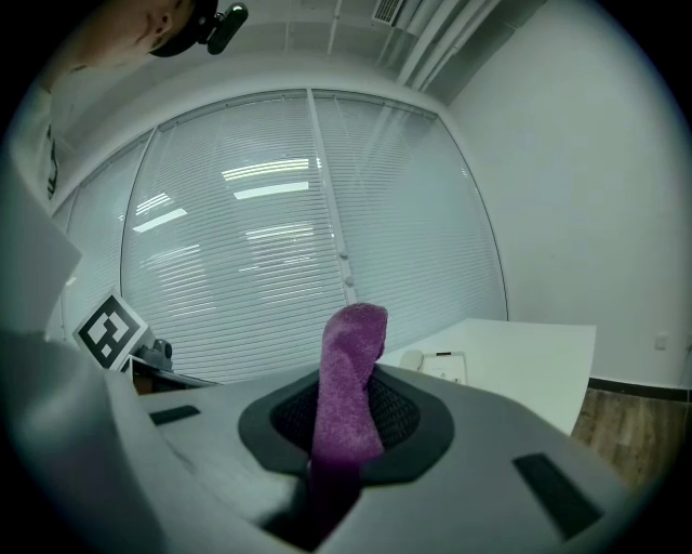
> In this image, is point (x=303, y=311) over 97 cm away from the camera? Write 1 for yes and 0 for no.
0
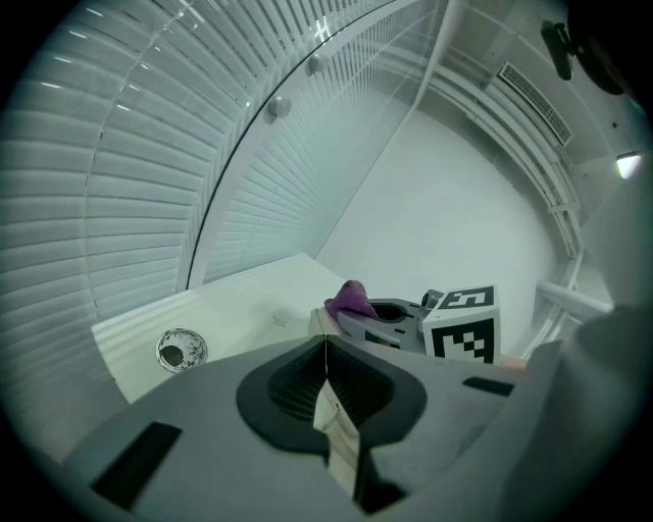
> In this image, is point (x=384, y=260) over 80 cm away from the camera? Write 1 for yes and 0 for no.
1
